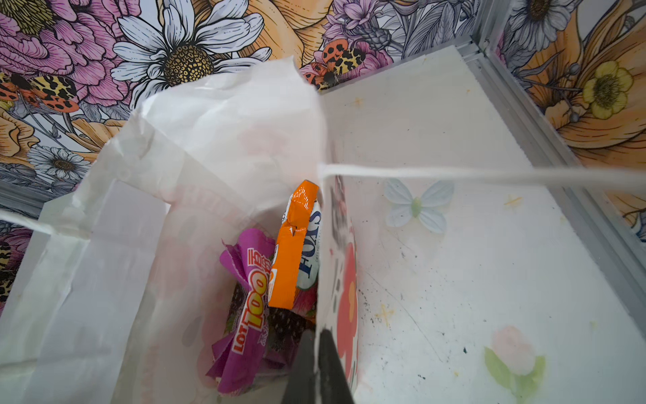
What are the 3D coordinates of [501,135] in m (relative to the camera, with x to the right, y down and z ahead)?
(0.287, -0.115, 0.351)

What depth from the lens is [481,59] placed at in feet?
1.421

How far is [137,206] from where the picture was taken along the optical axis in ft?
0.564

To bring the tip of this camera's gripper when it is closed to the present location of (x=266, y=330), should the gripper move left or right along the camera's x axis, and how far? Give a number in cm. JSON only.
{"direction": "left", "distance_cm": 4.1}

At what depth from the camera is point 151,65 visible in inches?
16.38

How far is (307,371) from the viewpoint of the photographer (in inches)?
2.72

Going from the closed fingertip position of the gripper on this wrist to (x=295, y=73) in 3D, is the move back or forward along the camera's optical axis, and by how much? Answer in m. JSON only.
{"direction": "forward", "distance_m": 0.041}

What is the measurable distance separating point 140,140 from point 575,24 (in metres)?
0.542

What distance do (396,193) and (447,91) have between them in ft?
0.692

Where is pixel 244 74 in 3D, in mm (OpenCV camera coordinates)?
(-45, -82, 142)

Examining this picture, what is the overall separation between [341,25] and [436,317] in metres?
0.476

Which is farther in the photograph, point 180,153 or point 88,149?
point 88,149

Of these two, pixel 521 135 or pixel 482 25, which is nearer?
pixel 521 135

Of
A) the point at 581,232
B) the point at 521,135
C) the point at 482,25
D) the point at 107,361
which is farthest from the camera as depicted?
the point at 482,25

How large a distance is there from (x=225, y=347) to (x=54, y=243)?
0.423 feet

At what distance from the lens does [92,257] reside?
142mm

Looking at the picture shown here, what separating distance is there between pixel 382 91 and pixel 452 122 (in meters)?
0.146

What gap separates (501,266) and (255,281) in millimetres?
305

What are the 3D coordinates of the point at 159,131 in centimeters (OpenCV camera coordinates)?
(-11.7, -5.7, 16.8)

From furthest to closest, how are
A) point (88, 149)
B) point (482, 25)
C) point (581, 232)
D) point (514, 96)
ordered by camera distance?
point (88, 149), point (482, 25), point (514, 96), point (581, 232)

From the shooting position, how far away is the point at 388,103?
432 mm

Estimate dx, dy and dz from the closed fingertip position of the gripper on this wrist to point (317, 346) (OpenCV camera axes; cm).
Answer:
(0.1, -0.7, -1.6)

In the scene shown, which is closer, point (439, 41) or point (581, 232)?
point (581, 232)

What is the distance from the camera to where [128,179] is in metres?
0.168

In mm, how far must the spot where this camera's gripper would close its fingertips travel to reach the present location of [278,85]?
134

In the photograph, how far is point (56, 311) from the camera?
0.127m

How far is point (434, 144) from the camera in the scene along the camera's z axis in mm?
376
